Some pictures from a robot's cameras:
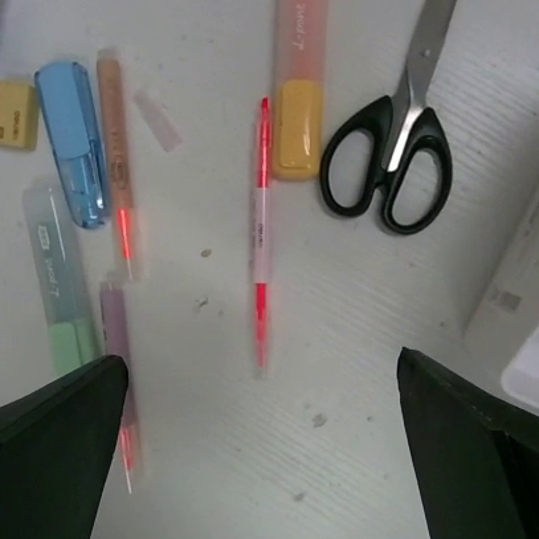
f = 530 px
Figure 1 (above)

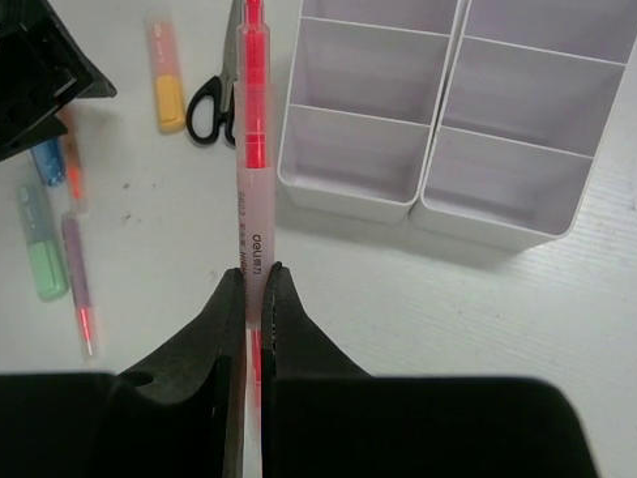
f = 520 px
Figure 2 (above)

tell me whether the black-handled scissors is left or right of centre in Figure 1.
Right
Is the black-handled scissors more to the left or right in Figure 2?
Left
